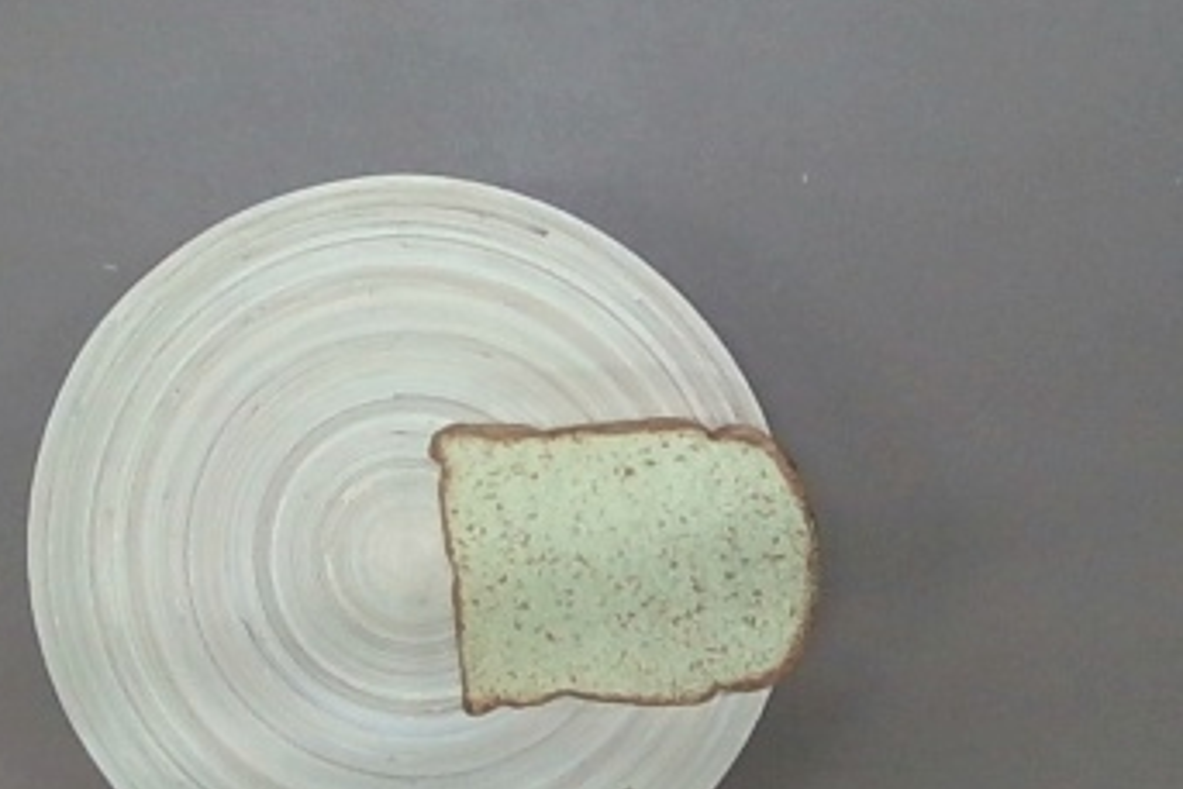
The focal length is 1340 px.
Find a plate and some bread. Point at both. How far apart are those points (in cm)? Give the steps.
Plate: at (239, 566), depth ~ 54.6 cm
Bread: at (629, 556), depth ~ 50.6 cm
Offset across the image ~ 15.5 cm
Depth offset = 54.6 - 50.6 = 4.0 cm
Straight-line distance = sqrt(offset across the image**2 + depth offset**2) = sqrt(15.5**2 + 4.0**2) = 16.0 cm
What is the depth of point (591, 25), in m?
0.522
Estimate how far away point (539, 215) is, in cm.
49.5
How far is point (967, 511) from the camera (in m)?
0.545
